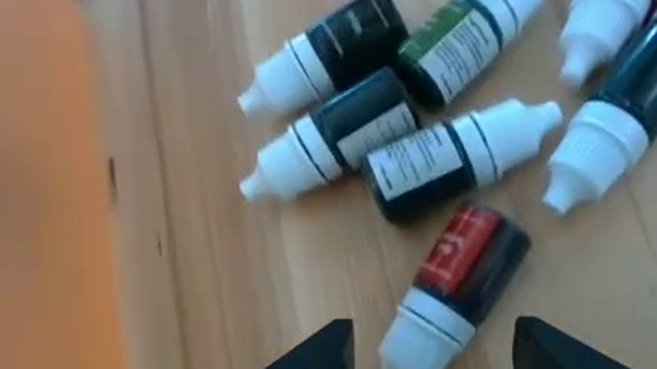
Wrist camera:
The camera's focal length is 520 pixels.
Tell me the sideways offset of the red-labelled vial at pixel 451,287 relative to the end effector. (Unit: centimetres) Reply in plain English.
The TCP must translate sideways to align with the red-labelled vial at pixel 451,287, by 0.3 cm right.

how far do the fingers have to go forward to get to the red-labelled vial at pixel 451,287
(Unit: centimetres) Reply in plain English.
In the gripper's forward direction, the gap from the tips to the red-labelled vial at pixel 451,287 measures 0.5 cm.

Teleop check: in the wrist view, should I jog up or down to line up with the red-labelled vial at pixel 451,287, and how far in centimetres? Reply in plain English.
To bring the jaws onto the red-labelled vial at pixel 451,287 vertically in the wrist view, the gripper should travel 1.1 cm up.

